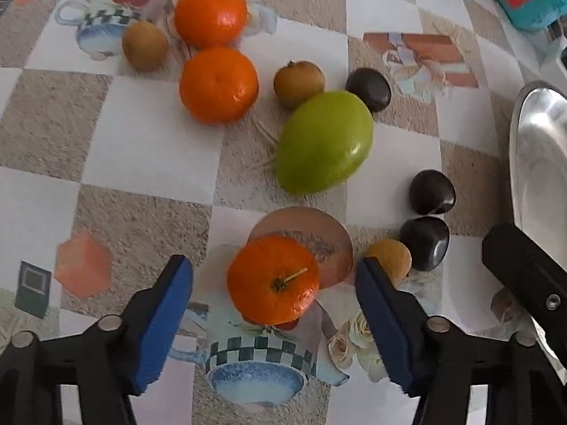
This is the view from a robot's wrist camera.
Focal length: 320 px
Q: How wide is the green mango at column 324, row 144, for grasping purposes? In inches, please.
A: Approximately 1.4 inches
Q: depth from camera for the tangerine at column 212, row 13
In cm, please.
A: Approximately 14.2 centimetres
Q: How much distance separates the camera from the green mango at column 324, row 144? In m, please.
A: Approximately 0.130 metres
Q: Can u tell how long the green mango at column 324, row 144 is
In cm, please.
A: Approximately 5.2 centimetres
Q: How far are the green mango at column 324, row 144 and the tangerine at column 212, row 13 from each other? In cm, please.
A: Approximately 8.6 centimetres
